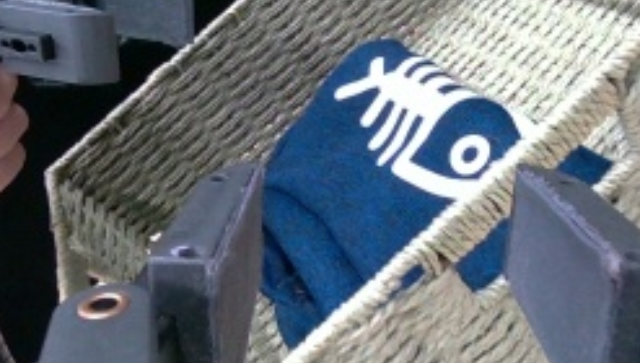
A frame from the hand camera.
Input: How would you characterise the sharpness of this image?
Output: Slightly soft and grainy
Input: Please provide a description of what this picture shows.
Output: A blue cloth item printed with a white fish skeleton lies in a beige woven basket, with dark grey gripper jaws visible in the foreground.
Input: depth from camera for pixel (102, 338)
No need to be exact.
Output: About 64 millimetres
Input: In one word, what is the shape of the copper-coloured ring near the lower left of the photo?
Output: Circular
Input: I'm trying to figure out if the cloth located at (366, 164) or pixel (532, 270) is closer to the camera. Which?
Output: Pixel (532, 270)
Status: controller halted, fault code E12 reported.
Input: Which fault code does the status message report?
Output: Fault code E12
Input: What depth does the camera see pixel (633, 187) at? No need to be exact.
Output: About 216 millimetres
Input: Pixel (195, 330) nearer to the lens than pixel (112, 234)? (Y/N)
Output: Y
